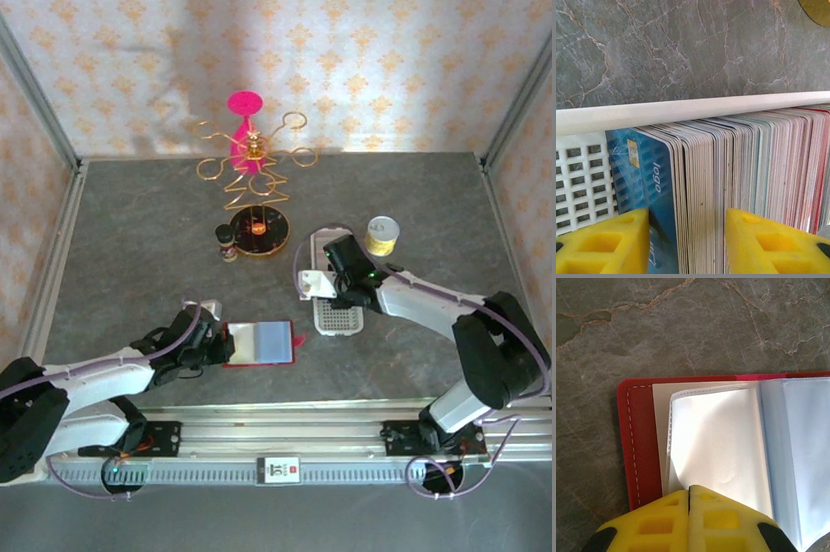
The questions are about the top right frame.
the depth at the white perforated tray seen at (x=675, y=111)? Answer in a sentence.
The camera depth at the white perforated tray seen at (x=675, y=111) is 88 millimetres.
Taking depth into account, what's the distance between the white perforated tray seen at (x=675, y=111) and the blue card seen at (x=644, y=171)? Answer in a sentence.
The distance separating the white perforated tray seen at (x=675, y=111) and the blue card seen at (x=644, y=171) is roughly 27 millimetres.
How far from the camera would you say the blue card seen at (x=644, y=171) is? Answer in a sentence.
The distance between the camera and the blue card seen at (x=644, y=171) comes out to 89 millimetres.
How far does the camera sit from pixel (x=590, y=27)? Answer in a sentence.
Measured from the camera, pixel (x=590, y=27) is 100 millimetres away.
What's the camera depth reading for the credit cards seen at (x=744, y=171)? Answer in a sentence.
The distance from the camera to the credit cards seen at (x=744, y=171) is 95 millimetres.
